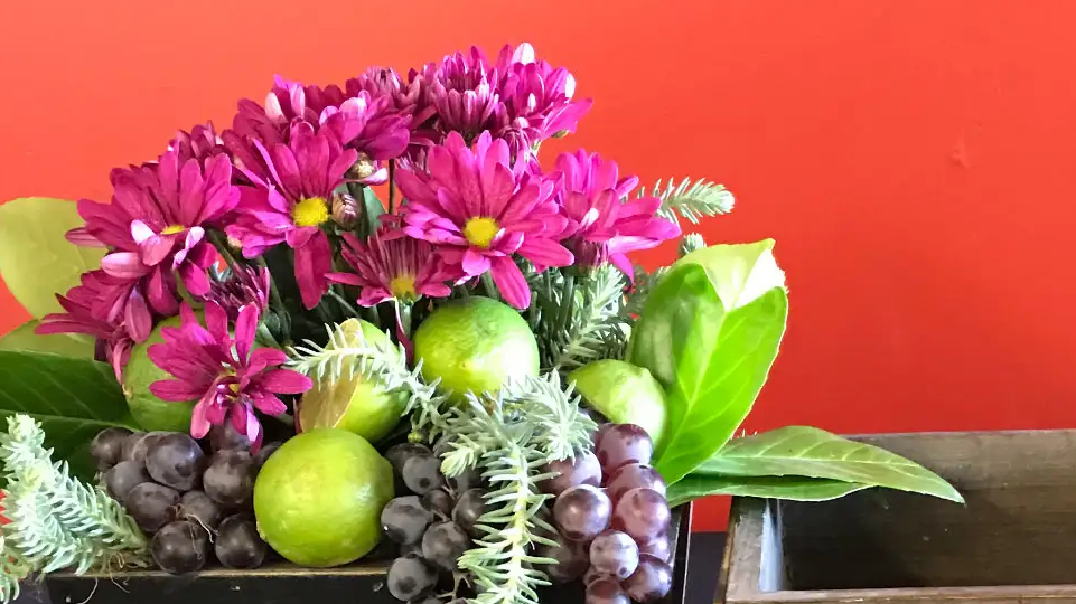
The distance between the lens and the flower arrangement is 27.0 inches.
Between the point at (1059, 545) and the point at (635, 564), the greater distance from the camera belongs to the point at (1059, 545).
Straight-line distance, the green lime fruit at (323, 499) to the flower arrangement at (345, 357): 2.0 inches.
